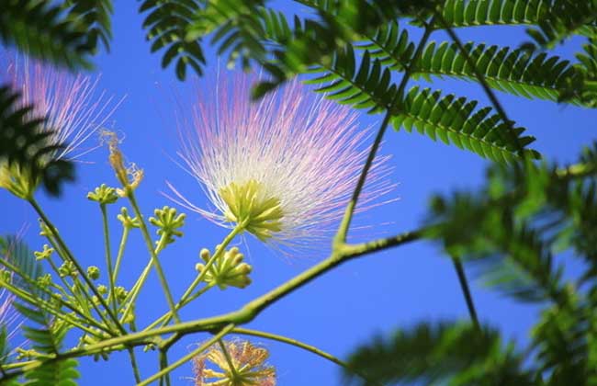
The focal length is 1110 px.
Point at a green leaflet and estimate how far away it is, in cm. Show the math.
Position in the image: (459, 125)
Opposite edges: (402, 105), (536, 153)
Apparent size = √((536 − 402)² + (153 − 105)²) = 142 px
True size ≈ 4.3 cm
Depth = focal length × true size ÷ apparent size = 1110 × 4.3 ÷ 142 = 33.6 cm
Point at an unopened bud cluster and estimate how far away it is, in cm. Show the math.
Position in the image: (226, 269)
Opposite edges: (195, 266), (249, 273)
Apparent size = √((249 − 195)² + (273 − 266)²) = 54 px
True size ≈ 1.7 cm
Depth = focal length × true size ÷ apparent size = 1110 × 1.7 ÷ 54 = 34.9 cm
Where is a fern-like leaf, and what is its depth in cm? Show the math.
Position in the image: (501, 69)
Opposite edges: (422, 56), (578, 76)
Apparent size = √((578 − 422)² + (76 − 56)²) = 157 px
True size ≈ 4.7 cm
Depth = focal length × true size ÷ apparent size = 1110 × 4.7 ÷ 157 = 33.2 cm
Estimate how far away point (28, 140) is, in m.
0.237
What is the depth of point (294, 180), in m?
0.399
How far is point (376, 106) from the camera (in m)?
0.330
